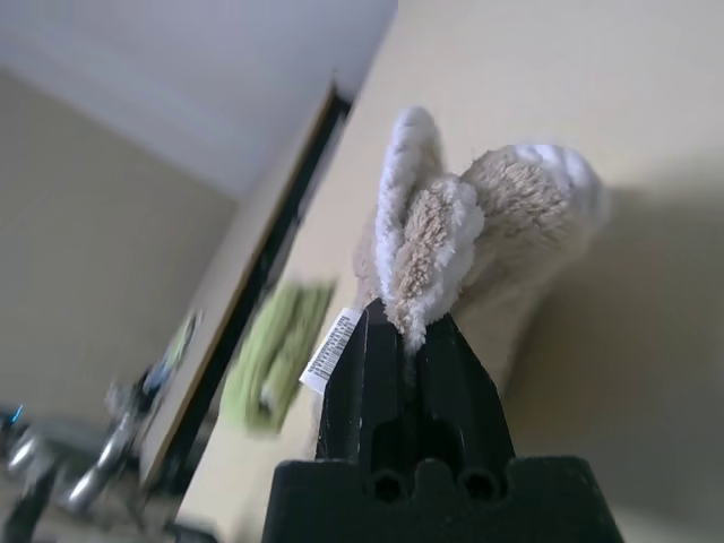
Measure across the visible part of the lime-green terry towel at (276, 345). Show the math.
True size: about 16.4 cm
Endpoints: (245, 426), (300, 284)
Apparent size = sqrt((300 - 245)^2 + (426 - 284)^2) = 152 px
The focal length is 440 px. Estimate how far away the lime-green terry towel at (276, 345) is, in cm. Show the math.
Distance from the camera = focal length * true size / apparent size = 440 * 16.4 / 152 = 47.5 cm
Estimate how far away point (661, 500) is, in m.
0.135
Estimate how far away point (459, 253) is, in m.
0.108
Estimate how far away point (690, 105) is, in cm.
19.4
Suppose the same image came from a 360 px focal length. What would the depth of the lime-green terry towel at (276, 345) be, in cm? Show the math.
Distance from the camera = focal length * true size / apparent size = 360 * 16.4 / 152 = 38.8 cm
